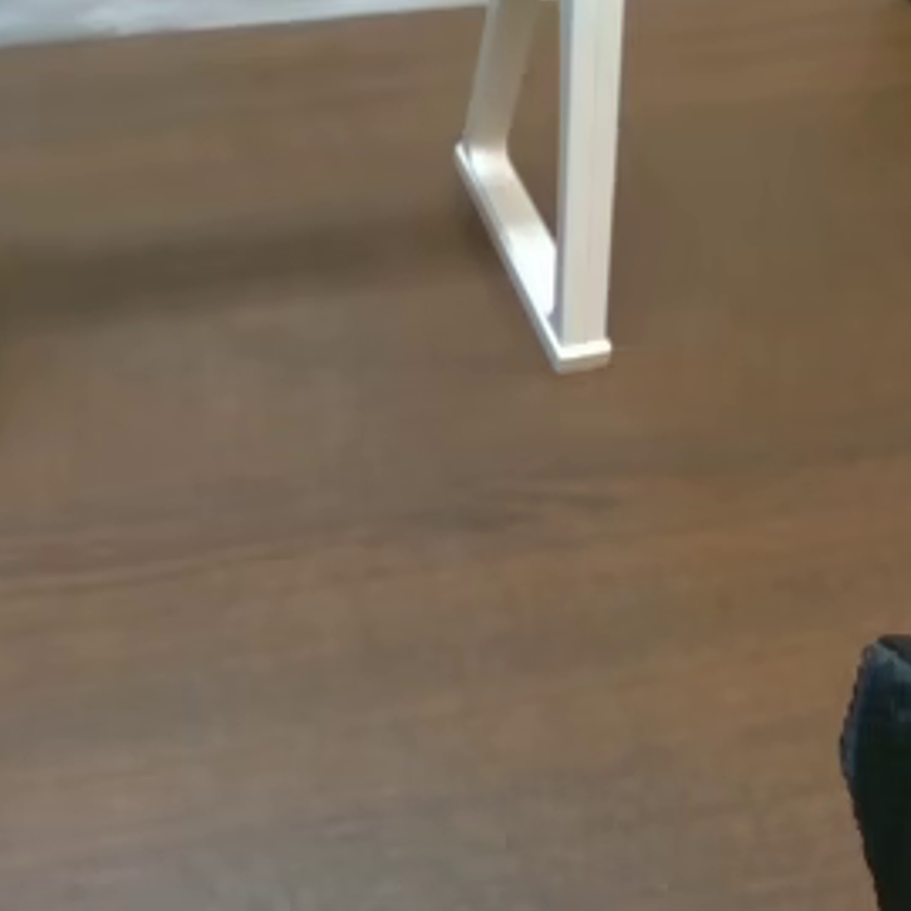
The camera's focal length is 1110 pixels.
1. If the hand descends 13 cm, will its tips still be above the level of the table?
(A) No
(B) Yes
B
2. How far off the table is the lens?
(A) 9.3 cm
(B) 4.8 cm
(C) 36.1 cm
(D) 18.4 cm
C
